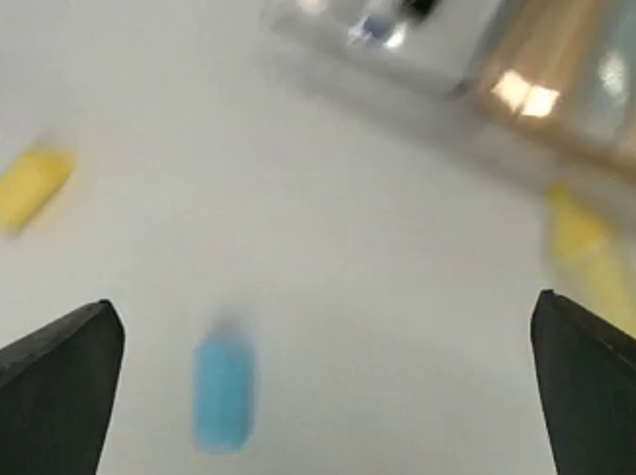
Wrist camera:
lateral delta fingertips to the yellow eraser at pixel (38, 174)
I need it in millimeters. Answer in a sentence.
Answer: The arm's lateral step to align the jaws with the yellow eraser at pixel (38, 174) is 138 mm left.
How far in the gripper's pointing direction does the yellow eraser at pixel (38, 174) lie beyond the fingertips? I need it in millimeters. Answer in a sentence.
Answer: The approach depth from the fingertips to the yellow eraser at pixel (38, 174) is about 161 mm.
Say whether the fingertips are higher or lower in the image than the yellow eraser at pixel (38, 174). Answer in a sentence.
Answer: The fingertips are lower in the image.
